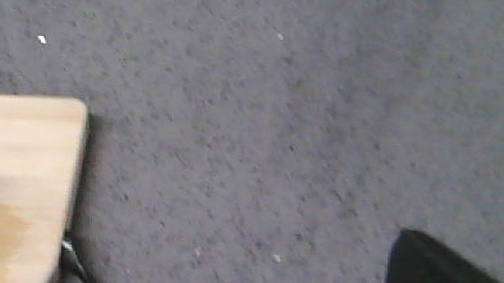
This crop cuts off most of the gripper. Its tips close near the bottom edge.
**Question:** Looking at the image, is the board at column 13, row 146 situated on the gripper's left or right?
**Answer:** left

**Question:** How much more must the gripper move forward for its fingers to be level with the board at column 13, row 146 in mm? Digits only.
**Answer:** 193

